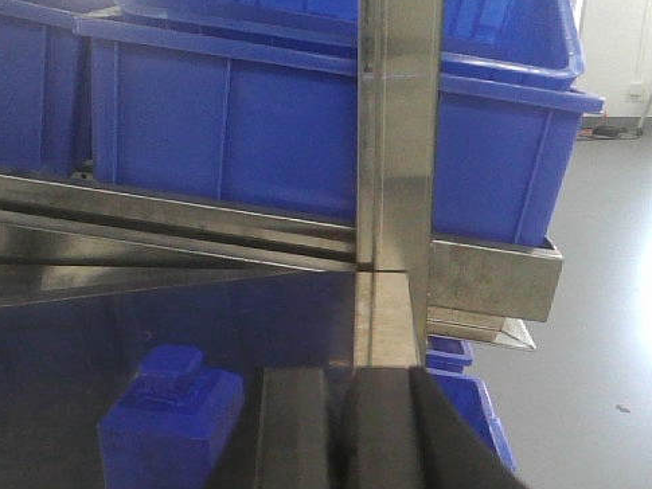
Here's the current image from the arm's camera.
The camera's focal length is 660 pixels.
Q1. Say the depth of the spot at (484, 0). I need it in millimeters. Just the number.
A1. 856

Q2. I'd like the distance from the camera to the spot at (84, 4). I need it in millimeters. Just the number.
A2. 814

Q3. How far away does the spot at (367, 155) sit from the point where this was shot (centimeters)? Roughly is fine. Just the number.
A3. 55

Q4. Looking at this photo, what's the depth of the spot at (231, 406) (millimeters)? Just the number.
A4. 290

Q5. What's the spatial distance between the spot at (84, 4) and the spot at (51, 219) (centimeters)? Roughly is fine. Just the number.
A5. 34

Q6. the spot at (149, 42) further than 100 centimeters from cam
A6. no

